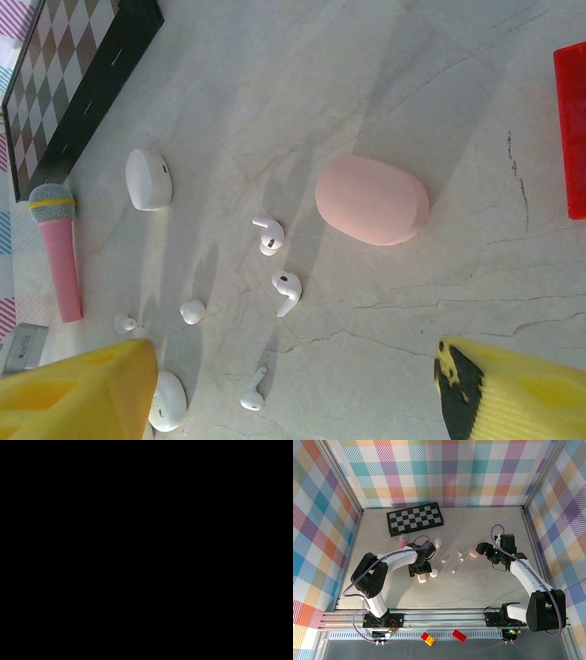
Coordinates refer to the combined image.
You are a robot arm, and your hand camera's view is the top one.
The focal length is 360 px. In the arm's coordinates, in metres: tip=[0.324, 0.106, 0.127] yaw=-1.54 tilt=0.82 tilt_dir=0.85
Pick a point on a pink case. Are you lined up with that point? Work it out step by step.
Pink case: at (373, 201)
Where the gripper would land if lowered straight down: (435, 299)
Gap right in the image ~ -0.019 m
Gap up in the image ~ 0.050 m
Image right, in the arm's axes = (cos(yaw), sin(yaw)) = (cos(-1.54), sin(-1.54)) = (0.031, -1.000)
Image up, in the arm's axes = (-sin(yaw), cos(yaw)) = (1.000, 0.031)
Move = gap right * image right + gap up * image up = -0.019 * (0.031, -1.000) + 0.050 * (1.000, 0.031) = (0.049, 0.021) m
Target = tip + move = (0.324, 0.106) + (0.049, 0.021) = (0.373, 0.127) m
Distance to move = sqrt(0.049**2 + 0.021**2) = 0.053 m
Lined up (within 0.02 m)? 0.053 >= 0.02, so no
